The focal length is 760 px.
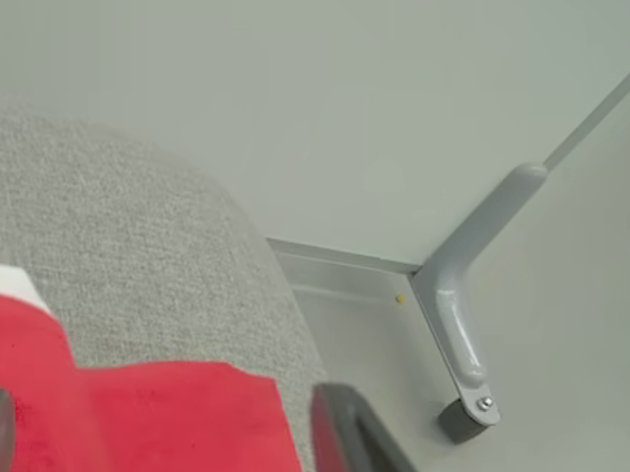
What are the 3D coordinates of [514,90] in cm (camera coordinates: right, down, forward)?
(15.7, -11.6, 70.1)

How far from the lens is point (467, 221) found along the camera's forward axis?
2.645 ft

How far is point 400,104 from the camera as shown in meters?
0.676

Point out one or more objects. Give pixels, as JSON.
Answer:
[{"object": "grey metal leg", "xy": [453, 327]}]

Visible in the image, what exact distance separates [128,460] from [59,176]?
0.127 m

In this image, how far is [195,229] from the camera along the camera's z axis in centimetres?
29.4

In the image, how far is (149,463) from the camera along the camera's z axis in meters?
0.180

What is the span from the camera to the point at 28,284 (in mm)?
217

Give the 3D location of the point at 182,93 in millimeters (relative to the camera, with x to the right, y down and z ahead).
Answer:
(-102, -111, 605)

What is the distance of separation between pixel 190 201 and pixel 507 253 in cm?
112.3

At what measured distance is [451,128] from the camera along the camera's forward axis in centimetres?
71.2

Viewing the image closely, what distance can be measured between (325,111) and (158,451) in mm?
502

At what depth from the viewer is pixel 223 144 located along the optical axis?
25.69 inches

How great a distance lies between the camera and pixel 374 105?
2.198 feet
